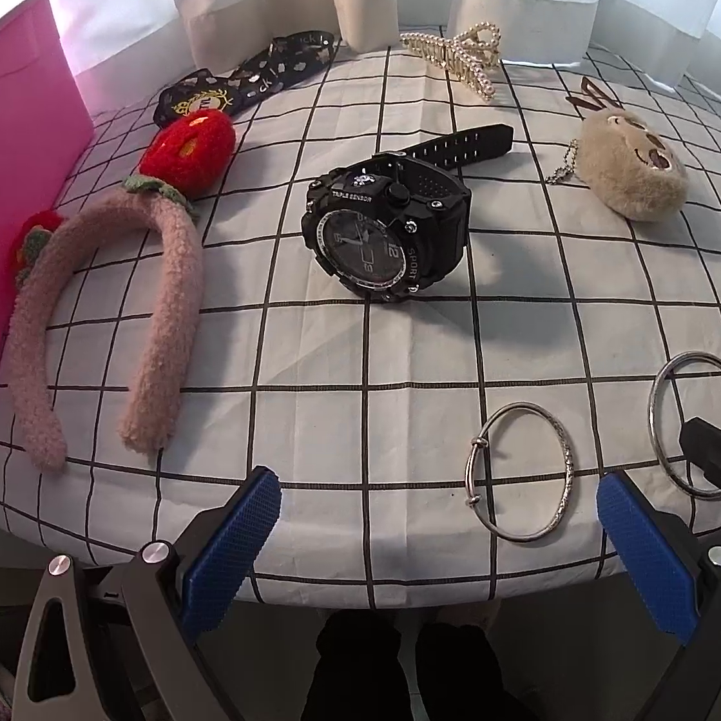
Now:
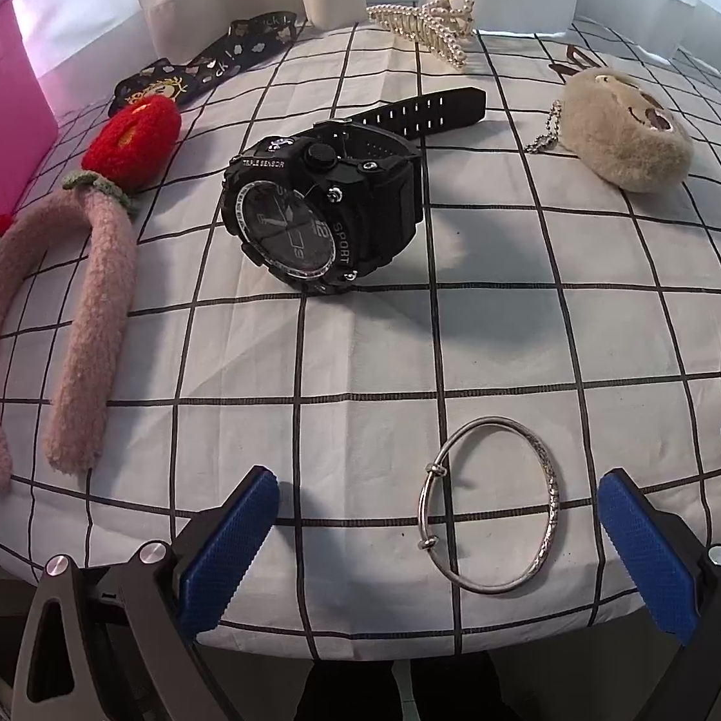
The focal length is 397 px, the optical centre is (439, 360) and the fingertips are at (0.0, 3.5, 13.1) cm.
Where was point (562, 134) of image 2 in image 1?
[578, 168]
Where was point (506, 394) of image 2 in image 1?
[532, 385]
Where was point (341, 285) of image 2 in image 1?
[403, 295]
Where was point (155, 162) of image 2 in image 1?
[214, 172]
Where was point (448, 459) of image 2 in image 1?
[488, 435]
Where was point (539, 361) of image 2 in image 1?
[558, 360]
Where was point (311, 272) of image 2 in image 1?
[379, 284]
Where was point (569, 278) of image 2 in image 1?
[582, 294]
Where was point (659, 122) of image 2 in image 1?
[660, 162]
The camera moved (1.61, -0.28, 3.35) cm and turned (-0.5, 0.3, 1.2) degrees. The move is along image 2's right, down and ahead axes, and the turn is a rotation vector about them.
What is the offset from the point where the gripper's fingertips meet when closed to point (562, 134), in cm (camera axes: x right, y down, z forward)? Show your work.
In image 1: (578, 168)
Lens distortion: too large to triangulate
Estimated depth ~ 16.2 cm
Right of the camera ~ 5.9 cm
Down from the camera ~ -10.8 cm
Offset = (right, down, depth) - fingertips = (5.9, -10.8, 16.2) - (0.0, 3.5, 13.1) = (5.9, -14.3, 3.1) cm
Between the fingers? no
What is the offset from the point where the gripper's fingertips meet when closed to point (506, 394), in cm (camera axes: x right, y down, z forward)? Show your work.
In image 1: (532, 385)
Lens distortion: too large to triangulate
Estimated depth ~ 12.7 cm
Right of the camera = (x - centre x) * depth / focal length = (506 - 439) * 12.7 / 397 = 2.1 cm
Down from the camera = (y - centre y) * depth / focal length = (394 - 360) * 12.7 / 397 = 1.1 cm
Offset = (right, down, depth) - fingertips = (2.1, 1.1, 12.7) - (0.0, 3.5, 13.1) = (2.1, -2.4, -0.4) cm
Between the fingers? no
